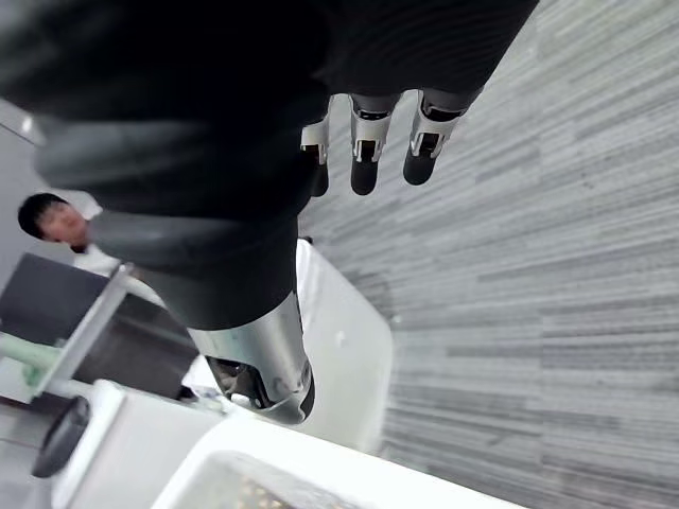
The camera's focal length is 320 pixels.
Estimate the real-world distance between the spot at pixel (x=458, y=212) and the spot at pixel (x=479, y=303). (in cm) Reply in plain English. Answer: They're about 38.9 cm apart.
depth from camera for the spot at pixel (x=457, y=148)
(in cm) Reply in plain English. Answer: Around 133.0 cm.
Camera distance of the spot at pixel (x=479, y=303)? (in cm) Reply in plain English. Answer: Close to 87.6 cm.
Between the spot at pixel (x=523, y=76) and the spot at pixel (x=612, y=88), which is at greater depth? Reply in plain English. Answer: I think the spot at pixel (x=523, y=76).
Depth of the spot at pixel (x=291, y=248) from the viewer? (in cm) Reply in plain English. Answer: The spot at pixel (x=291, y=248) sits about 7.3 cm away.
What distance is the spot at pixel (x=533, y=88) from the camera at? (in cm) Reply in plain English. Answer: It's about 115.2 cm away.
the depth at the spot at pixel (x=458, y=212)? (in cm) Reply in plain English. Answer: Looks like 112.8 cm.
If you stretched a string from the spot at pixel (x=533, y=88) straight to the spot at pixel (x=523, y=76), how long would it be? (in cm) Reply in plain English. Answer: Around 11.2 cm, point to point.
